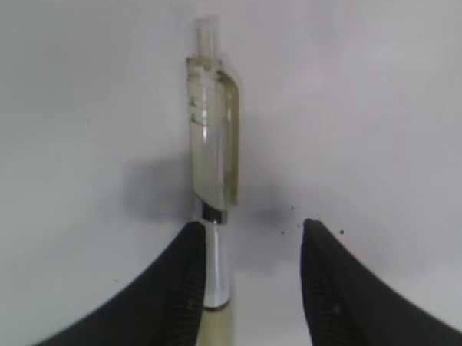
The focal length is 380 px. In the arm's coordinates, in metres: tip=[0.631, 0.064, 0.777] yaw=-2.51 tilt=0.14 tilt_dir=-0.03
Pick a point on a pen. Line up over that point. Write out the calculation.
Pen: at (214, 169)
Where the gripper would land: (256, 231)
Error right in the image: about -0.013 m
Error up in the image: about 0.024 m
Image right, in the arm's axes = (cos(yaw), sin(yaw)) = (cos(-2.51), sin(-2.51)) = (-0.807, -0.590)
Image up, in the arm's axes = (-sin(yaw), cos(yaw)) = (0.590, -0.807)
Move = error right * image right + error up * image up = -0.013 * (-0.807, -0.590) + 0.024 * (0.590, -0.807) = (0.025, -0.012) m
Goal = tip + move = (0.631, 0.064) + (0.025, -0.012) = (0.656, 0.052) m
Distance to move = sqrt(0.025^2 + (-0.012)^2) = 0.028 m
Lined up to begin with (within 0.02 m)? 0.028 >= 0.02, so no
